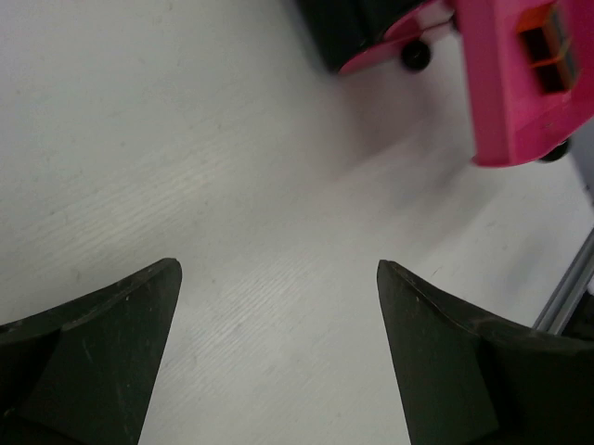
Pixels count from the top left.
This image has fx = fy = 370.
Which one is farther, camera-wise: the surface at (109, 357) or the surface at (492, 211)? the surface at (492, 211)
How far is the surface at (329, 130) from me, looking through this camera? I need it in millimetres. approximately 335 mm
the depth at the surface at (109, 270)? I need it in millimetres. approximately 240 mm
